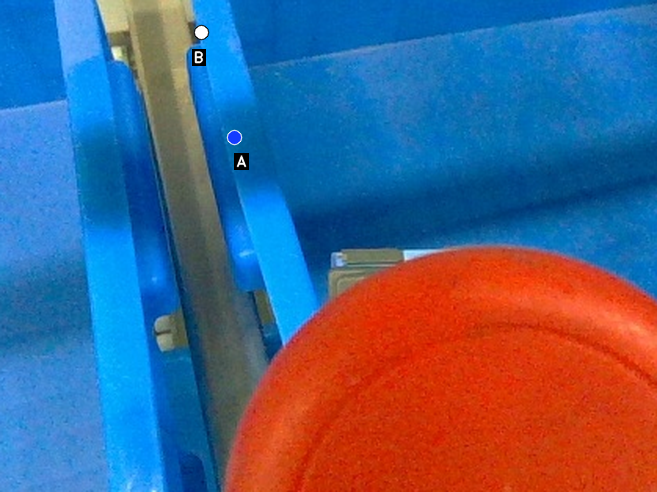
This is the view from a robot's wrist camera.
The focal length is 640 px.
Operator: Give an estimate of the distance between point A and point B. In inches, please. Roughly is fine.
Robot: 2
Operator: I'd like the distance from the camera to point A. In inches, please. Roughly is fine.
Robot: 9
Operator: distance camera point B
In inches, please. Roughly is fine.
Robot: 10
